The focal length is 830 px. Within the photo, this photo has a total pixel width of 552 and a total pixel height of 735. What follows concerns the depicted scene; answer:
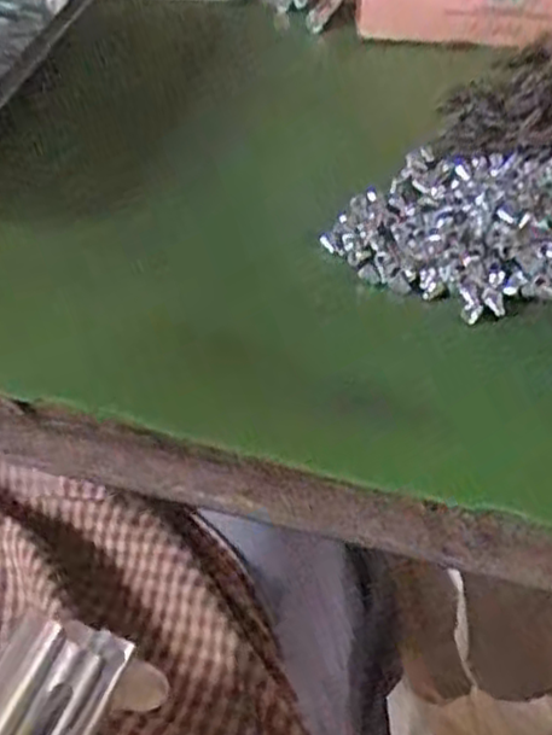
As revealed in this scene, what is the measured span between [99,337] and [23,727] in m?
0.351

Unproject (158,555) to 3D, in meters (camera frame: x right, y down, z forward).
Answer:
(-0.060, 0.097, 0.420)

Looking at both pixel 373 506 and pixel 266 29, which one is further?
pixel 266 29

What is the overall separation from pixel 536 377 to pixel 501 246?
0.254 ft

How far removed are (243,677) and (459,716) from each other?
0.424ft

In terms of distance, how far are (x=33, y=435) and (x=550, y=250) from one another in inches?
9.56

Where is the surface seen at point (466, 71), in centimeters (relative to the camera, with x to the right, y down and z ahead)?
(11.1, -17.0, 49.9)

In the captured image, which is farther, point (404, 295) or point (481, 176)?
point (481, 176)

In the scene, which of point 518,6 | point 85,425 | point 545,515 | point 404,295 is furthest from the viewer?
point 518,6

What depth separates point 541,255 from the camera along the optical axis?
383 millimetres

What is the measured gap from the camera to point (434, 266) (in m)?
0.388

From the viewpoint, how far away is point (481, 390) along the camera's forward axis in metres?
0.339

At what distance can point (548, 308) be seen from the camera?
36.8 cm

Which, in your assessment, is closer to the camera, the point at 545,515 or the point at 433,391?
the point at 545,515

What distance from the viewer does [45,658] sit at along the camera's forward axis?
28.0 centimetres

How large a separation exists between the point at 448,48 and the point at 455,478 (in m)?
0.310

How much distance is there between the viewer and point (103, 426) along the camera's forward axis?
13.13 inches

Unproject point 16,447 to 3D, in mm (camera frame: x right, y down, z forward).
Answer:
(-107, 33, 341)

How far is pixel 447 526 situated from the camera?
0.306 meters

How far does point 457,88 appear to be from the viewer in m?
0.489

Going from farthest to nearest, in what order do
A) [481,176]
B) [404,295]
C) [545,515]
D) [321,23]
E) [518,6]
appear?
[321,23] → [518,6] → [481,176] → [404,295] → [545,515]

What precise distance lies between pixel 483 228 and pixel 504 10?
0.179 meters

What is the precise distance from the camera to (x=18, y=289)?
1.634ft
